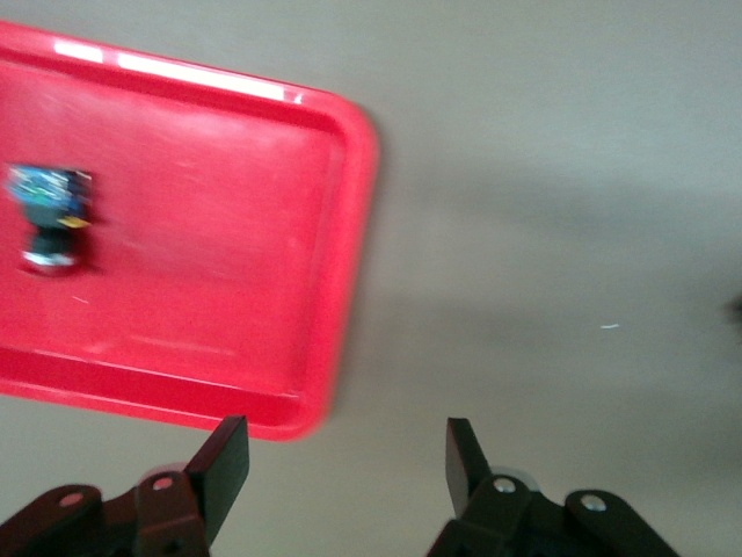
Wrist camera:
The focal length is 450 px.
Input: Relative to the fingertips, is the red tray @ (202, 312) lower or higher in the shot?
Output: higher
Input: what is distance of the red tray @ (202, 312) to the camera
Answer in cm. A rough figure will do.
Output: approximately 36 cm
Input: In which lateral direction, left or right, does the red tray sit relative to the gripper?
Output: left
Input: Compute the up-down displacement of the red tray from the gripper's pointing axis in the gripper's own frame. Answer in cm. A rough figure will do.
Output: up: 2 cm
